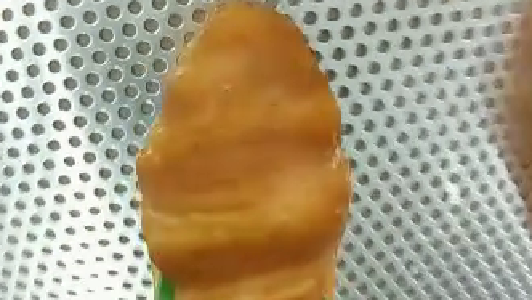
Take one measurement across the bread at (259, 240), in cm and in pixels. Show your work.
True size ≈ 4.1 cm
Endpoints: (146, 240), (338, 240)
Size in the image = 338 - 146 = 192 px
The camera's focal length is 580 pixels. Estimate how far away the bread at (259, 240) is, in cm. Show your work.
Distance from the camera = focal length * true size / size in the image = 580 * 4.1 / 192 = 12.4 cm
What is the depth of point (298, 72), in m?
0.117
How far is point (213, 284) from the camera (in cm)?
11.6
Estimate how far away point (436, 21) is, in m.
0.197
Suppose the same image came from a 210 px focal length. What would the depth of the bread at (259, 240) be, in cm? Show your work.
Distance from the camera = focal length * true size / size in the image = 210 * 4.1 / 192 = 4.5 cm
